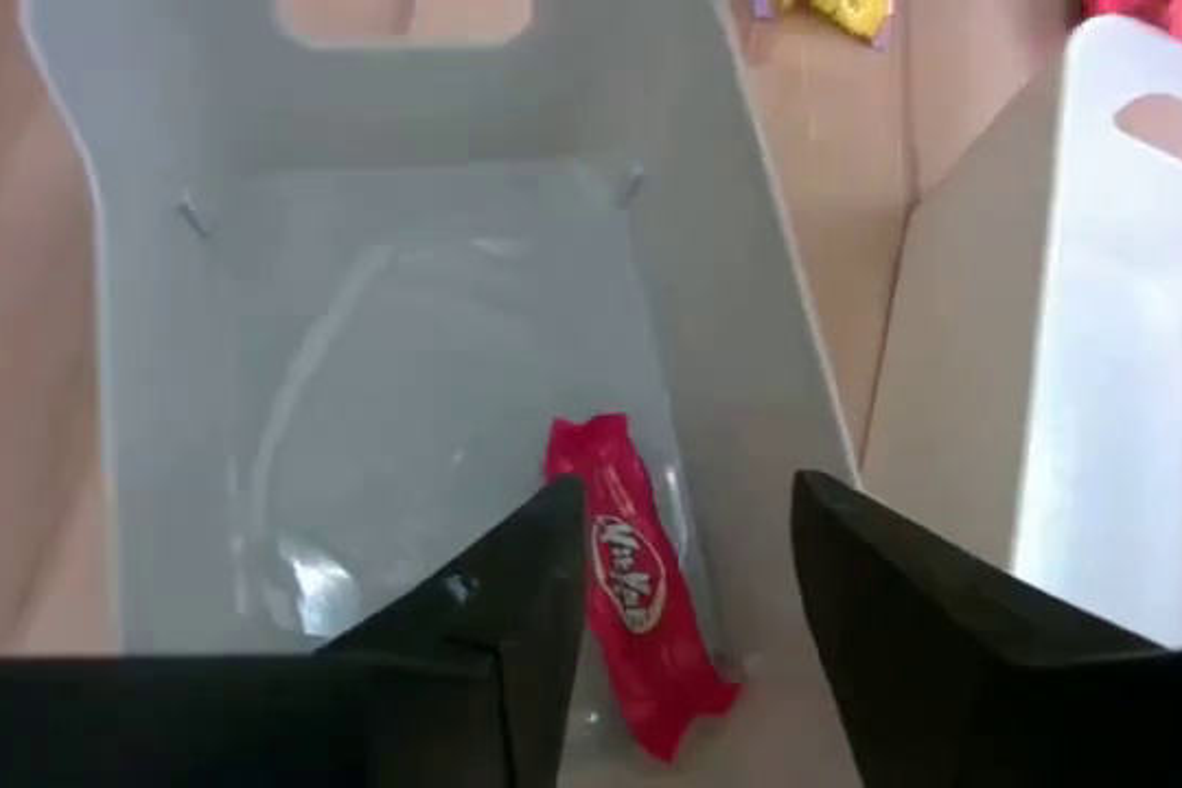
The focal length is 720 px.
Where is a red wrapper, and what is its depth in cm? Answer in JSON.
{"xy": [670, 686], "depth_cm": 17.8}
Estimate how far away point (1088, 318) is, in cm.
26.7
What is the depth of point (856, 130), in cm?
26.9
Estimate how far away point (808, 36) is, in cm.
27.6
